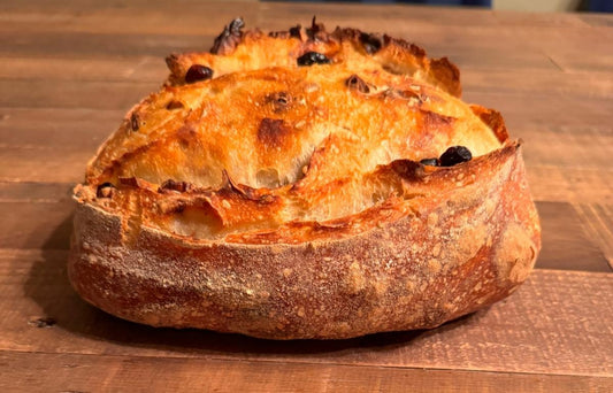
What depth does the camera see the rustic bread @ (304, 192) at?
About 53.3 cm from the camera.

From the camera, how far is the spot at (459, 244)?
That's 53.7 cm.

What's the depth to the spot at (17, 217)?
Close to 65.6 cm.

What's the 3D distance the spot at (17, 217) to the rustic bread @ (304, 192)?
Around 20.8 cm.

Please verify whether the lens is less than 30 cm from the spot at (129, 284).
no

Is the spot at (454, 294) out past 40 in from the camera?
no

